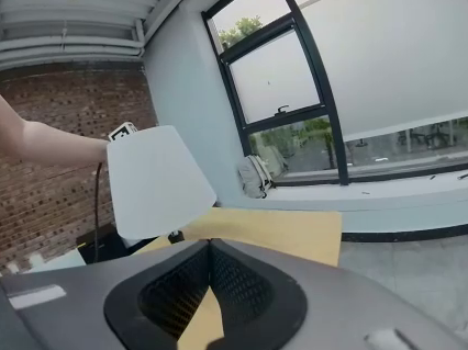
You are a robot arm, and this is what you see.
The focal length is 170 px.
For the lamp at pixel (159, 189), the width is 16.6 cm.
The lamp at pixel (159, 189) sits 25.5 cm from the camera.
